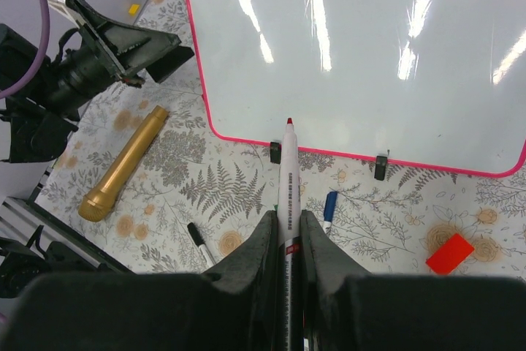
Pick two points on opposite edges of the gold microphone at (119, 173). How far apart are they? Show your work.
Actual size ≈ 23.1 cm
Edges: (85, 218), (167, 113)
Apparent size = √((167 − 85)² + (218 − 113)²) = 133 px
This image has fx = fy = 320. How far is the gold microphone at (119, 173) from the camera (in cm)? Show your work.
Depth = focal length × actual size / apparent size = 320 × 23.1 / 133 = 55.6 cm
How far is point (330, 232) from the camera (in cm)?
42.7
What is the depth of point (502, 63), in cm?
30.7
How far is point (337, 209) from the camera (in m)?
0.433
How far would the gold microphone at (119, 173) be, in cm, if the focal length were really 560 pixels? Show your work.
Depth = focal length × actual size / apparent size = 560 × 23.1 / 133 = 97.3 cm
